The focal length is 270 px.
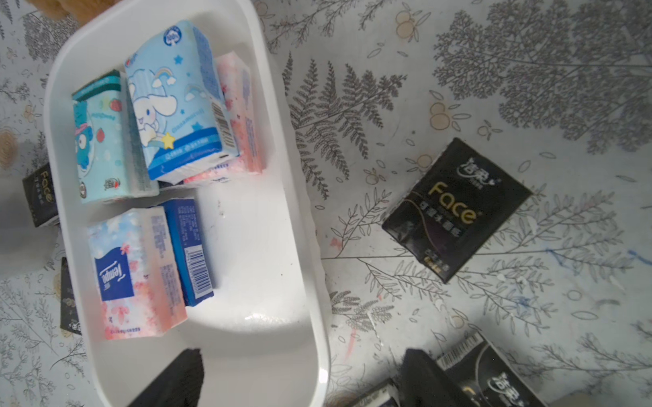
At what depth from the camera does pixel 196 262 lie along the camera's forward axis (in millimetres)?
193

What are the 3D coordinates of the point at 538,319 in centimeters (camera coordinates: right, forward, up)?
(12.3, 16.8, -6.3)

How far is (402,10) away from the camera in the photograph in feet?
0.59

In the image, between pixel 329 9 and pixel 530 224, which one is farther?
pixel 329 9

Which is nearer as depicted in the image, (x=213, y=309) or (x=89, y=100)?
(x=89, y=100)

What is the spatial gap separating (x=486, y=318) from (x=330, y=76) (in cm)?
17.7

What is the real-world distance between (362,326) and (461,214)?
0.10 metres

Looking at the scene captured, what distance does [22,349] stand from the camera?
0.27 meters

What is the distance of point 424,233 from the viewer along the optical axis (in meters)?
0.16

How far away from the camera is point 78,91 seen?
0.17m

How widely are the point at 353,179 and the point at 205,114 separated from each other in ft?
0.33

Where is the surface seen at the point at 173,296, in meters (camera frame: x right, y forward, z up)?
(-0.101, 0.168, -0.057)

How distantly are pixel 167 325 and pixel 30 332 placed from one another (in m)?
0.26

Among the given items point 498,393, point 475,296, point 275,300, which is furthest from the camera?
point 275,300

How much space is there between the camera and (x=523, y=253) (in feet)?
0.56

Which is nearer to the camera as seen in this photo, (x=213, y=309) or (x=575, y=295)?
(x=575, y=295)

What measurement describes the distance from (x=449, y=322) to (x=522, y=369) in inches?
1.77

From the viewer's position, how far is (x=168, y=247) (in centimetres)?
17.3

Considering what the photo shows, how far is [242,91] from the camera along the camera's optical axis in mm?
180

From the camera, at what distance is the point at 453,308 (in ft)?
0.58

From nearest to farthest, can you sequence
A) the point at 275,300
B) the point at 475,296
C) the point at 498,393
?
the point at 498,393
the point at 475,296
the point at 275,300

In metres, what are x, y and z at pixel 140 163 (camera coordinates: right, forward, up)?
(-0.121, 0.166, 0.024)

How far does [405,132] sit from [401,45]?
0.169ft
